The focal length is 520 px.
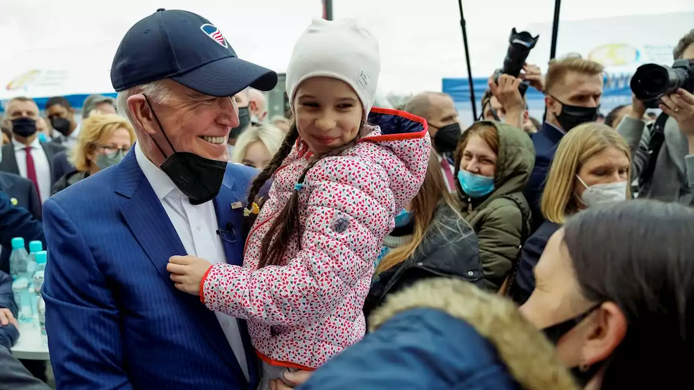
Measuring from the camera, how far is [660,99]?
8.98 feet

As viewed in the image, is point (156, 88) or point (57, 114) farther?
point (57, 114)

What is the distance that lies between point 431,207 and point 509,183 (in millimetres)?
623

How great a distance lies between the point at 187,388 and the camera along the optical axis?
1.20 metres

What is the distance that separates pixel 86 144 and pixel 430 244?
256 cm

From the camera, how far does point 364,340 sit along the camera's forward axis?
2.05 feet

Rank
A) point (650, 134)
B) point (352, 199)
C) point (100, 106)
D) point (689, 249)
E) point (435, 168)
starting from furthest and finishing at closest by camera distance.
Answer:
point (100, 106) > point (650, 134) > point (435, 168) > point (352, 199) > point (689, 249)

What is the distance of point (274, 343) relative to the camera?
1249 mm

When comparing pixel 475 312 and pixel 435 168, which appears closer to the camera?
pixel 475 312

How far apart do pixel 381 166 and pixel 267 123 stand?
272cm

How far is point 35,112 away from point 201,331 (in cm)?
461

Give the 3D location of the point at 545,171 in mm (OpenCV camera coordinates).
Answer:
(1090, -129, 2840)

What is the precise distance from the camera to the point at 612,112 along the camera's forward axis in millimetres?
5062

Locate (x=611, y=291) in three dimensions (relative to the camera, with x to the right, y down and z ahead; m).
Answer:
(0.32, 0.12, 0.63)

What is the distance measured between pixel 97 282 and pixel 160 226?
18 cm

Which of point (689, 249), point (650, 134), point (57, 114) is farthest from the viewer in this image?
point (57, 114)

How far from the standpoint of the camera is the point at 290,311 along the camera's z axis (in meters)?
1.13

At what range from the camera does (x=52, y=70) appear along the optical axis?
370 inches

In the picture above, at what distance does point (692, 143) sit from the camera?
8.74ft

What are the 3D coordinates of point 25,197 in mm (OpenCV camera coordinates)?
(-2207, 20, 3551)

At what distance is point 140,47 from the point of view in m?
1.17

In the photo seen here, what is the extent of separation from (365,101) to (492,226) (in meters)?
1.38
